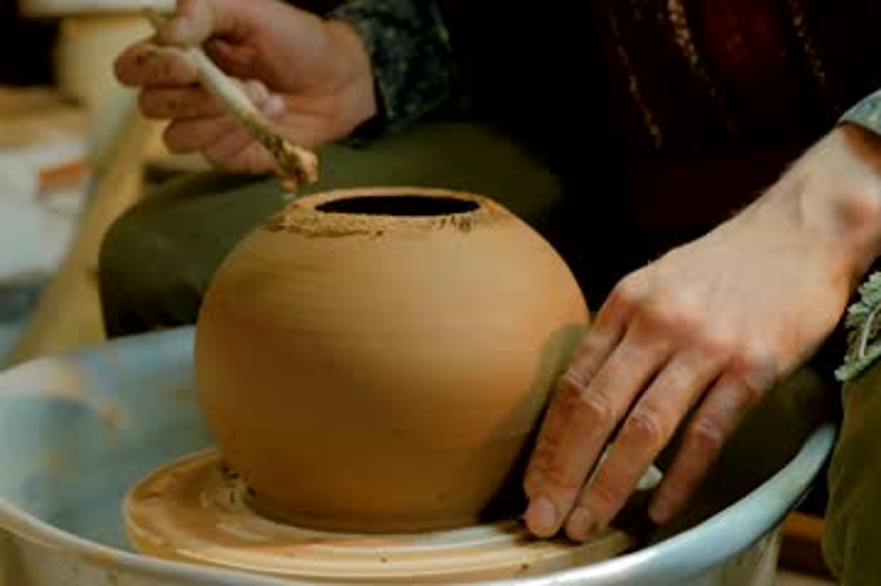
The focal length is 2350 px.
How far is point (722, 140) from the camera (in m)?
1.257
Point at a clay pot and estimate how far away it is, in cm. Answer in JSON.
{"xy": [381, 356], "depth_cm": 95.7}
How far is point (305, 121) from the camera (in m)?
1.316
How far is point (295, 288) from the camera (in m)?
0.971
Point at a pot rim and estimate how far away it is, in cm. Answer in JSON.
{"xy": [384, 221], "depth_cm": 98.4}
